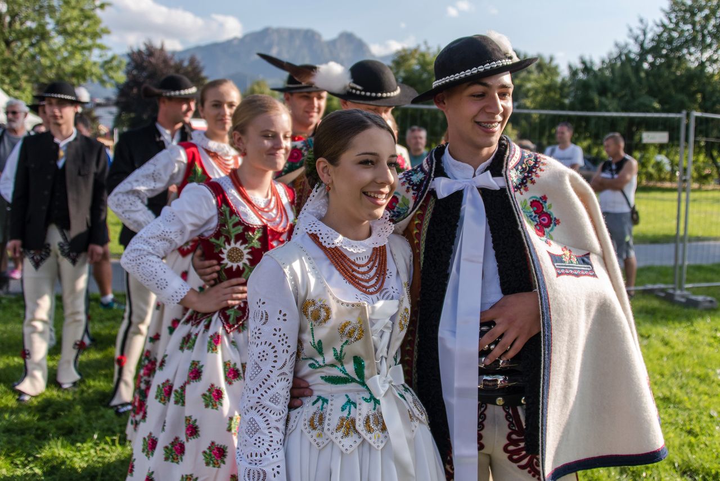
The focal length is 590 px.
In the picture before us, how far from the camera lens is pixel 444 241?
6.35 feet

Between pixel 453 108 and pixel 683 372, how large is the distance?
3982 millimetres

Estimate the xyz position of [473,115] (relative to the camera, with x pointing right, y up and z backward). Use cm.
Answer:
(36, 40, -188)

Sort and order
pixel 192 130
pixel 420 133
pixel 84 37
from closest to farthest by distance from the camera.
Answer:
pixel 192 130
pixel 420 133
pixel 84 37

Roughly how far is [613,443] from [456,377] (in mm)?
579

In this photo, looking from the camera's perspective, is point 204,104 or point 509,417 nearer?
point 509,417

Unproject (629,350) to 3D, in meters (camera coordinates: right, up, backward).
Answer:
(0.86, -0.35, -1.87)

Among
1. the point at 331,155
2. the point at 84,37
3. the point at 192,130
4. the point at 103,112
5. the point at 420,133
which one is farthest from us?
the point at 103,112

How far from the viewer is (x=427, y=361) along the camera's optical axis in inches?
76.2

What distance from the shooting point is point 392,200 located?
2.03 meters

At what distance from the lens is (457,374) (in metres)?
1.79

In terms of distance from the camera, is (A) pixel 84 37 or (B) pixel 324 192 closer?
(B) pixel 324 192

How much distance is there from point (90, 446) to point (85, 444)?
4 cm

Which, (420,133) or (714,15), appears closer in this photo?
(420,133)

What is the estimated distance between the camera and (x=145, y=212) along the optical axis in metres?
3.48

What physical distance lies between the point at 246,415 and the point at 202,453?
2.56ft

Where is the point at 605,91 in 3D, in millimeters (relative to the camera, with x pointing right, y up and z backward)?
(11515, 6978, -27516)

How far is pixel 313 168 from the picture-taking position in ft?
6.50

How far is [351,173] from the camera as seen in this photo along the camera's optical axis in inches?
68.6

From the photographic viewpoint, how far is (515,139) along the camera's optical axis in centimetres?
840

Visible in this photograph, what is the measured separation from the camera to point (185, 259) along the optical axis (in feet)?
10.6

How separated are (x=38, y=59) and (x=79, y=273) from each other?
68.7 ft

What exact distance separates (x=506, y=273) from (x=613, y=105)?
2687cm
